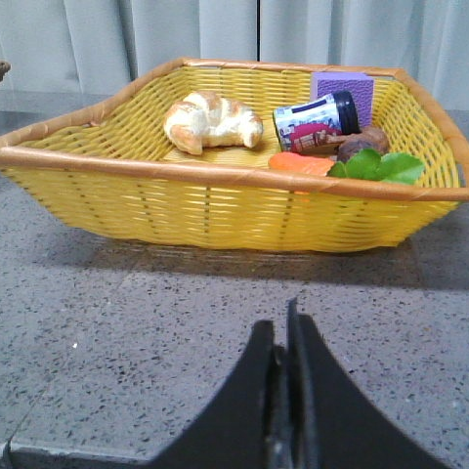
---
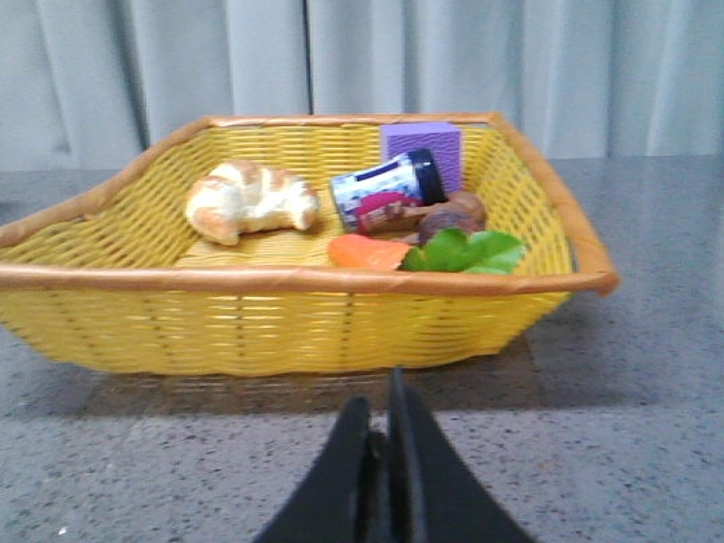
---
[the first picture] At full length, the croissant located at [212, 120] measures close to 9.5 cm.
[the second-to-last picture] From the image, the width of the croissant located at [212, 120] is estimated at 5.7 cm.
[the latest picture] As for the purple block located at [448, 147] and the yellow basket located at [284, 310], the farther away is the purple block.
